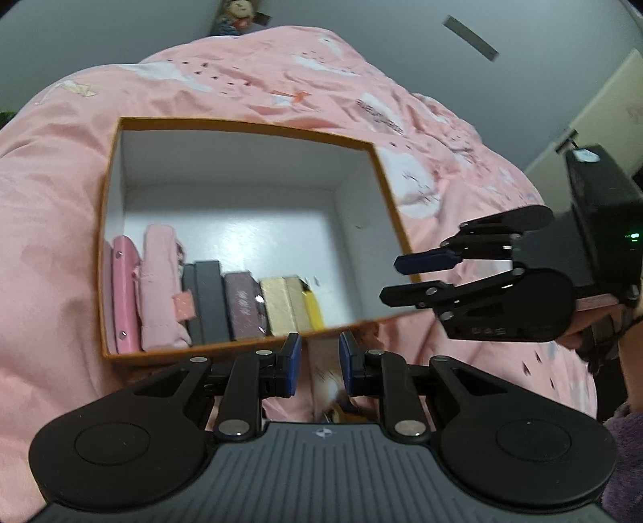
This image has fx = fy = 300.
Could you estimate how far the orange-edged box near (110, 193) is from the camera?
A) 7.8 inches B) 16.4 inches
A
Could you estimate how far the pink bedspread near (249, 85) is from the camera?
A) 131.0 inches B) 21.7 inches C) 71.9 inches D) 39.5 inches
B
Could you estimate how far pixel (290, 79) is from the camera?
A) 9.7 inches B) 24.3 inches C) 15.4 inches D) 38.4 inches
B
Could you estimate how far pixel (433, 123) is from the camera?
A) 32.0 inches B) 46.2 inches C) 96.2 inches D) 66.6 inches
A
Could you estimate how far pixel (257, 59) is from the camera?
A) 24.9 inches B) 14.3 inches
A
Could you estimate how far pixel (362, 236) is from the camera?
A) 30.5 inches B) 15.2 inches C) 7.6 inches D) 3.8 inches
B
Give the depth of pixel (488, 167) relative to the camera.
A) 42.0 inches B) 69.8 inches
A
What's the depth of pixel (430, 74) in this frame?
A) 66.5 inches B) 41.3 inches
A
